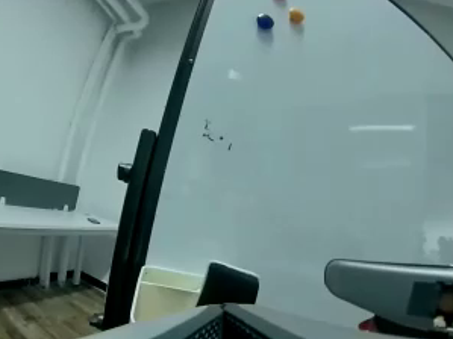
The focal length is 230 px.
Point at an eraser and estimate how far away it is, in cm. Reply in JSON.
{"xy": [229, 285], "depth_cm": 21.3}
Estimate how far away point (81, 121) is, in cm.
203.1
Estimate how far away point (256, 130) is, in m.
0.309
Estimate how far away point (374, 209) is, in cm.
35.5
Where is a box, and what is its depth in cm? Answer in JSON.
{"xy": [162, 294], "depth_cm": 23.3}
